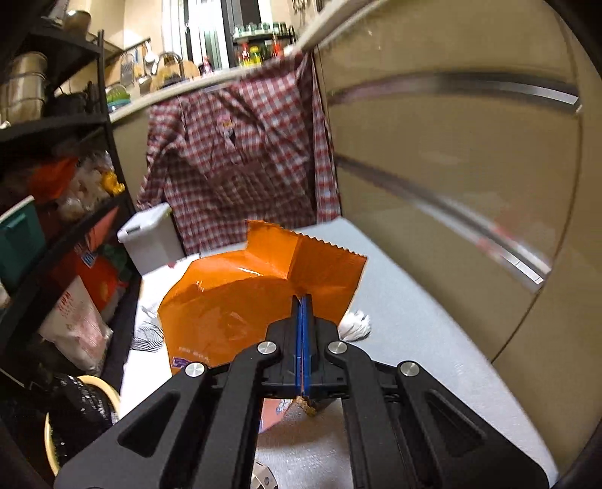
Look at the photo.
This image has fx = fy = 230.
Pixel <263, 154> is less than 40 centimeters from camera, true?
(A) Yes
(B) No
(B) No
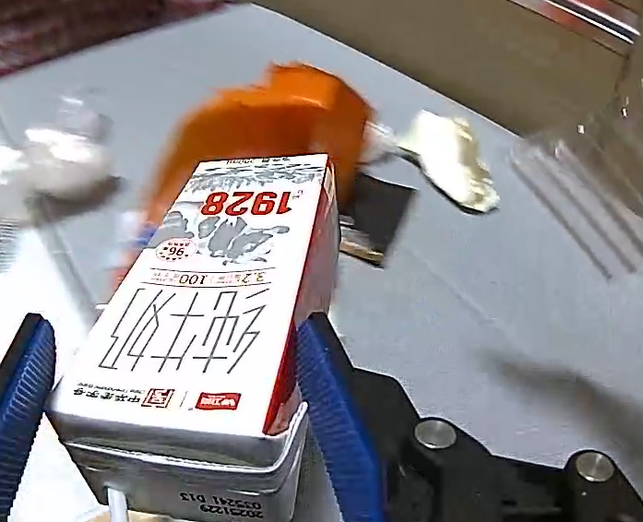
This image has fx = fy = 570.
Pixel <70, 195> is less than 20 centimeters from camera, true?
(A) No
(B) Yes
(A) No
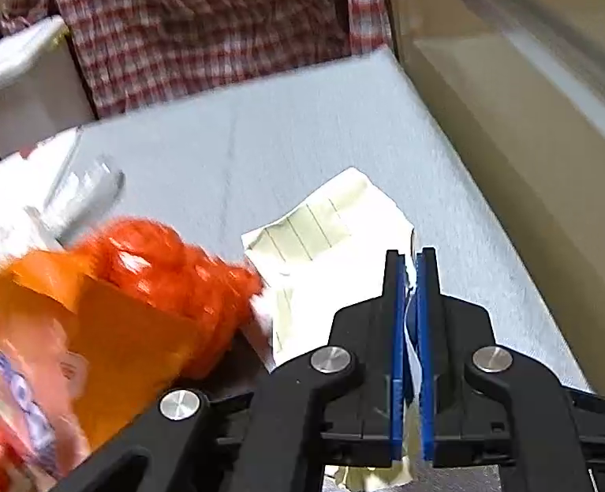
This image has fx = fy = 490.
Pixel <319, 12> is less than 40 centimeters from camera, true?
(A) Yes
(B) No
(B) No
